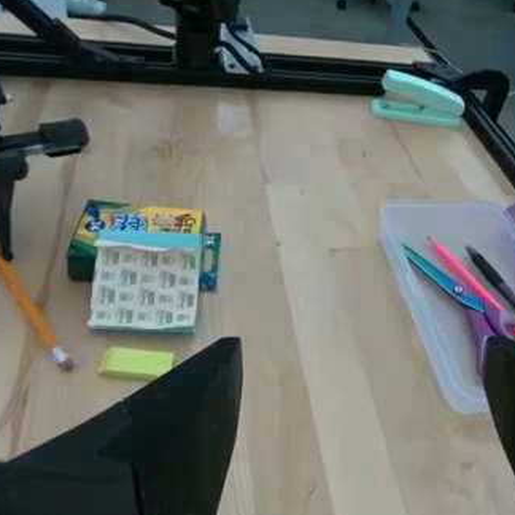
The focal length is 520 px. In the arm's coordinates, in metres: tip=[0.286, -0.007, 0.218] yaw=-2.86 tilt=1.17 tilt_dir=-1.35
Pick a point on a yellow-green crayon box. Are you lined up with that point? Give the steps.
Yellow-green crayon box: pixel (107, 215)
Going straight down, the gripper lands: below the picture
Offset right in the picture ≈ -0.155 m
Offset up in the picture ≈ 0.268 m
Picture right, in the arm's axes = (cos(yaw), sin(yaw)) = (cos(-2.86), sin(-2.86)) = (-0.961, -0.278)
Picture up, in the arm's axes = (-sin(yaw), cos(yaw)) = (0.278, -0.961)
Move = offset right × picture right + offset up × picture up = -0.155 × (-0.961, -0.278) + 0.268 × (0.278, -0.961) = (0.223, -0.214) m
Goal = tip + move = (0.286, -0.007) + (0.223, -0.214) = (0.509, -0.221) m
Length of the move = √(0.223² + (-0.214)²) = 0.309 m
Lined up (within 0.02 m)? 0.309 ≥ 0.02, so no
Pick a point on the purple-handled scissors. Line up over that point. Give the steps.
Purple-handled scissors: pixel (495, 321)
Going straight down, the gripper lands: below the picture
Offset right in the picture ≈ 0.171 m
Offset up in the picture ≈ 0.215 m
Picture right, in the arm's axes = (cos(yaw), sin(yaw)) = (cos(-2.86), sin(-2.86)) = (-0.961, -0.278)
Picture up, in the arm's axes = (-sin(yaw), cos(yaw)) = (0.278, -0.961)
Move = offset right × picture right + offset up × picture up = 0.171 × (-0.961, -0.278) + 0.215 × (0.278, -0.961) = (-0.105, -0.254) m
Goal = tip + move = (0.286, -0.007) + (-0.105, -0.254) = (0.181, -0.261) m
Length of the move = √((-0.105)² + (-0.254)²) = 0.275 m
Lined up to begin with (within 0.02 m)? 0.275 ≥ 0.02, so no
